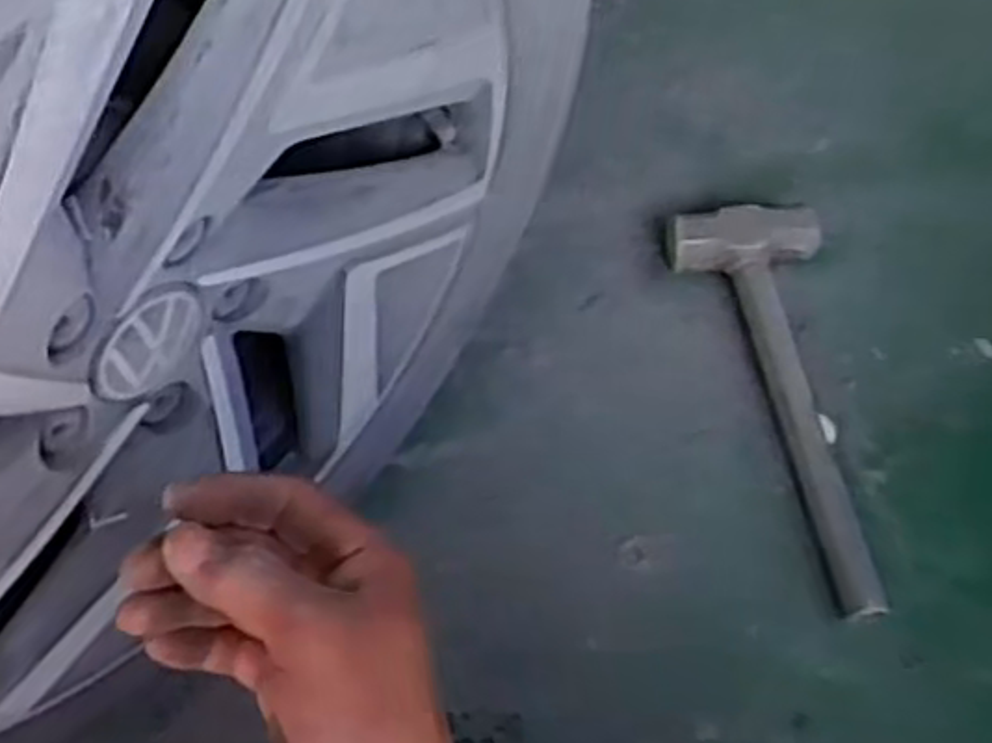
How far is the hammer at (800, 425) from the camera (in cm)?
85.6
